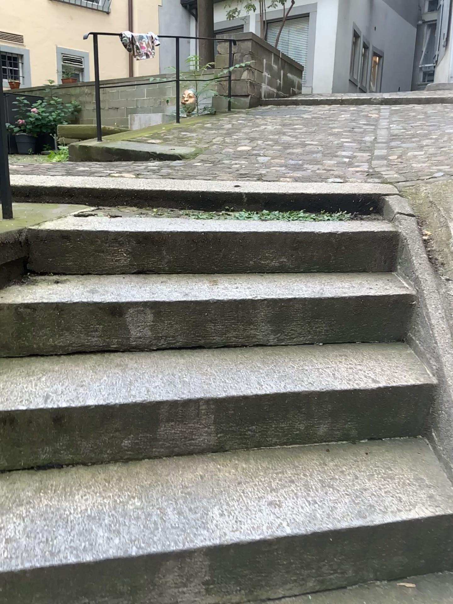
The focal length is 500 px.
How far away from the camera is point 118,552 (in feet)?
3.44

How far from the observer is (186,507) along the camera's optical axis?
3.87 ft

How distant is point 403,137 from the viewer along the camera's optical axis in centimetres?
406

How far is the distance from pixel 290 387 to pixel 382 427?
322mm

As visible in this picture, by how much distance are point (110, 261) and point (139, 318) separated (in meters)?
0.35

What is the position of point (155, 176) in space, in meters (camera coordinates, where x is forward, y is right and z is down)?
(2.75, -0.38, -0.65)

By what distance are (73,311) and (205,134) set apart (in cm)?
314

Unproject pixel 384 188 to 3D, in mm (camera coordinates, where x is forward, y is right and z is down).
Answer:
(2662, 841, -564)

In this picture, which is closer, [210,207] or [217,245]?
[217,245]

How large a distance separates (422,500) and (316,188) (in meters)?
1.77

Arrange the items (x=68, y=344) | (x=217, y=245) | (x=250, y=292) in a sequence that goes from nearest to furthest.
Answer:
(x=68, y=344), (x=250, y=292), (x=217, y=245)

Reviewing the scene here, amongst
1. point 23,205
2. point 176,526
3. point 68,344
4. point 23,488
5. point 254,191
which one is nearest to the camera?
point 176,526

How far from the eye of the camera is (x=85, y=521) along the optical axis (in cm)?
112

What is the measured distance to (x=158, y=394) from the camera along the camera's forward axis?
137cm

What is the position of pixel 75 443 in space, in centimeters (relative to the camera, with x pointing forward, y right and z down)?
(133, -40, 39)

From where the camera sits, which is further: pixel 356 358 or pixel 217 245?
pixel 217 245

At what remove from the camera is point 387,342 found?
1.77 m

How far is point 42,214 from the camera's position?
2.15 meters

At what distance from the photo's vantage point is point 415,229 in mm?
2104

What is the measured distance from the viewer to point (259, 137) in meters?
4.18

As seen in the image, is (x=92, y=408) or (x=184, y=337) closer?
(x=92, y=408)

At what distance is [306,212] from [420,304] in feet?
2.49

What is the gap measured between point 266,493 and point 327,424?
12.5 inches
